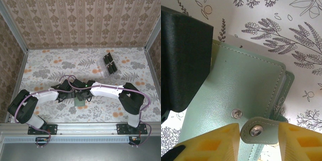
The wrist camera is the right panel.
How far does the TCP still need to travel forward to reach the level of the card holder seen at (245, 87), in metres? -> 0.026 metres
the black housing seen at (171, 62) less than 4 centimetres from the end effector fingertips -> No
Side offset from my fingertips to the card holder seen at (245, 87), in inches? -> Left by 0.4 inches
